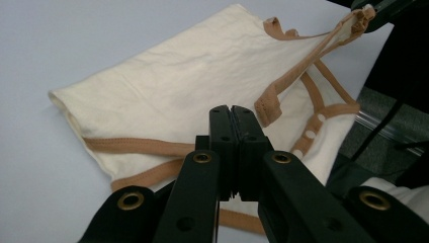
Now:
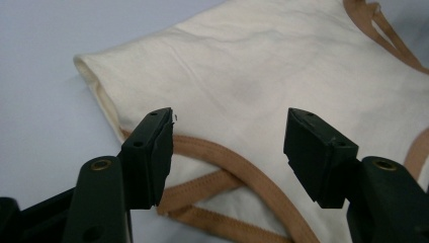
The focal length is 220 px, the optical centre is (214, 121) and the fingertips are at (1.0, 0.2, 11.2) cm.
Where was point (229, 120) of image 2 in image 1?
[167, 123]
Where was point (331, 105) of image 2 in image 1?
[249, 105]
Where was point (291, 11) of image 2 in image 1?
[223, 39]
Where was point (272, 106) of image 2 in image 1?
[201, 109]
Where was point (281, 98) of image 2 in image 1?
[208, 102]
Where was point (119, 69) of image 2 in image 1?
[80, 94]
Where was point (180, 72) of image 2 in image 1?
[129, 93]
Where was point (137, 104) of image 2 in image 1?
[94, 117]
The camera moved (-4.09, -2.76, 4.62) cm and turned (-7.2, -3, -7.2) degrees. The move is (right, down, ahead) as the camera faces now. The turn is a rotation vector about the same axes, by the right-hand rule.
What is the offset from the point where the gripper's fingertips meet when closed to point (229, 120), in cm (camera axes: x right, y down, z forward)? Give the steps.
In image 1: (167, 123)
Lens distortion: small
Corrected for the turn = (167, 123) rotated by (7.2, 3, 7.2) degrees = (180, 90)
Shift in x = 180 - 229 = -49 px
Pixels from centre = 180 - 214 = -34 px
Depth = (focal length × move right - pixels from centre × move ahead) / shift = (220 × (-4.09) - (-34) × 4.62) / (-49) = (-899.8 - (-157.08)) / (-49) = -742.72 / (-49) = 15.2 cm
Right of the camera = (x - centre x) × depth / focal length = (229 - 214) × 15.2 / 220 = 1.0 cm
Down from the camera = (y - centre y) × depth / focal length = (120 - 121) × 15.2 / 220 = -0.1 cm
Offset = (right, down, depth) - fingertips = (1.0, -0.1, 15.2) - (1.0, 0.2, 11.2) = (0.0, -0.3, 4.0) cm
Between the fingers? no
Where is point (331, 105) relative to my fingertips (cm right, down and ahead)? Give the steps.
In image 1: (249, 105)
Lens distortion: small
Corrected for the turn = (249, 105) rotated by (7.2, 3, 7.2) degrees = (265, 82)
Shift in x = 265 - 331 = -66 px
Pixels from centre = 265 - 214 = 51 px
Depth = (focal length × move right - pixels from centre × move ahead) / shift = (220 × (-4.09) - 51 × 4.62) / (-66) = (-899.8 - 235.62) / (-66) = -1135.42 / (-66) = 17.2 cm
Right of the camera = (x - centre x) × depth / focal length = (331 - 214) × 17.2 / 220 = 9.1 cm
Down from the camera = (y - centre y) × depth / focal length = (105 - 121) × 17.2 / 220 = -1.3 cm
Offset = (right, down, depth) - fingertips = (9.1, -1.3, 17.2) - (1.0, 0.2, 11.2) = (8.1, -1.5, 6.0) cm
Between the fingers? no
